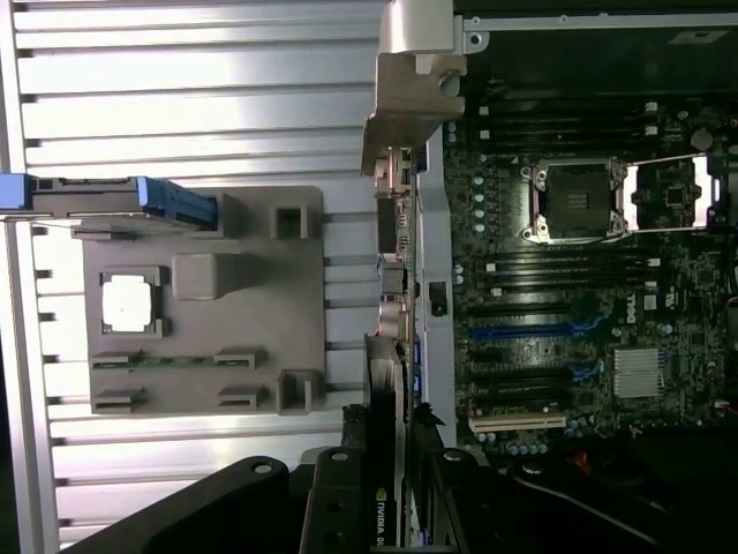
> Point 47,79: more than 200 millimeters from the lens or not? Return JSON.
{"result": true}
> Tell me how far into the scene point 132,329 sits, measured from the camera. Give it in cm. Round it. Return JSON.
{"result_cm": 40}
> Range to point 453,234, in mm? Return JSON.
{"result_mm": 407}
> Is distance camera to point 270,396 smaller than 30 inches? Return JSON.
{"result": true}
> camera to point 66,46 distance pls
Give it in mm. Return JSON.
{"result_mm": 412}
